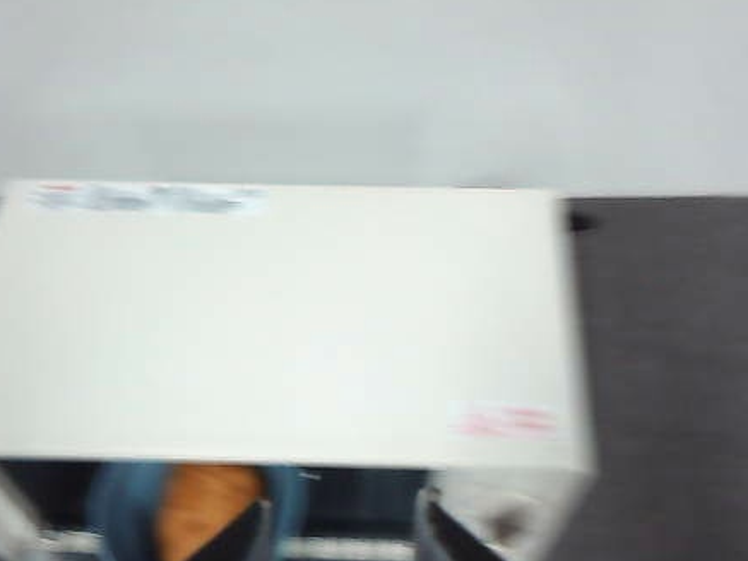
the potato at (206, 507) left-right relation to gripper = Left.
the bowl at (124, 517) range from camera = 18.6 in.
the potato at (206, 507) depth (from camera) = 17.6 in.
the bowl at (124, 517) lateral offset = 5.4 in to the left.
